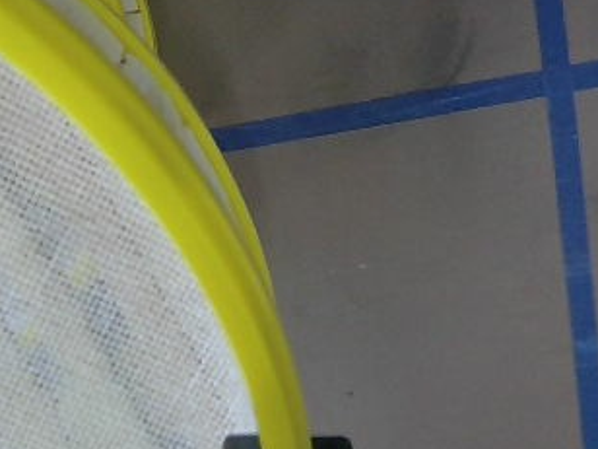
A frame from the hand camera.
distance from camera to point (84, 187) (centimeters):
13.3
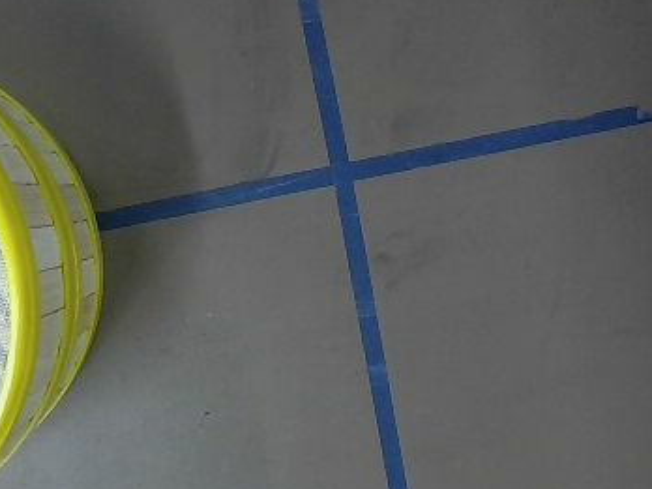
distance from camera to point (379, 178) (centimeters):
44.2
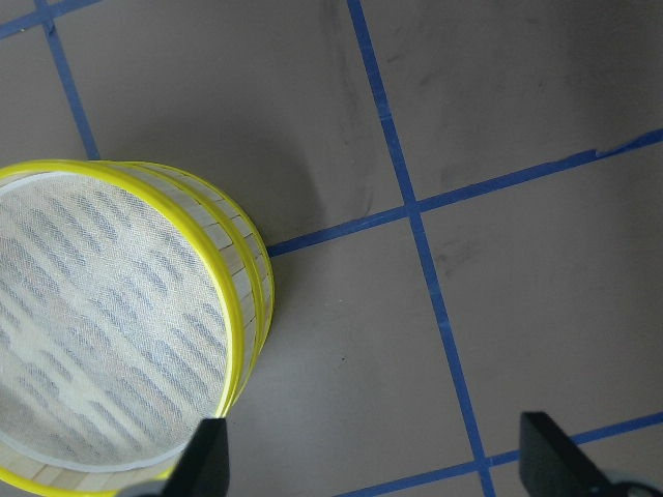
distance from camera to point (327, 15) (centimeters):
37.3
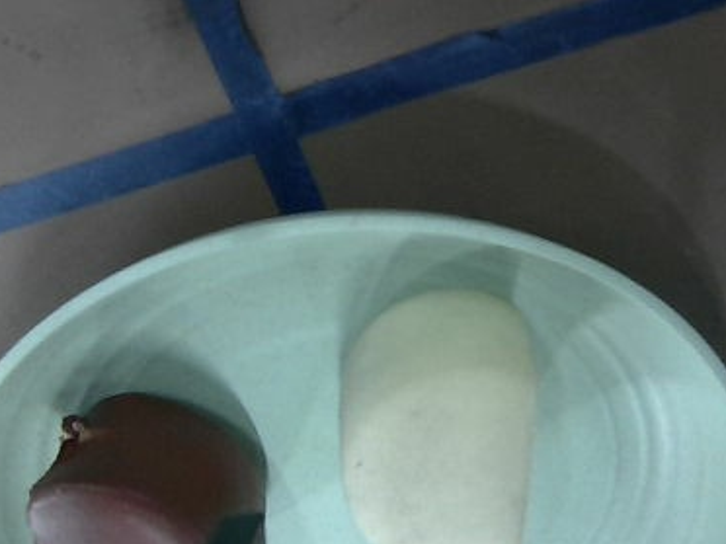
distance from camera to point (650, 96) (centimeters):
18.9
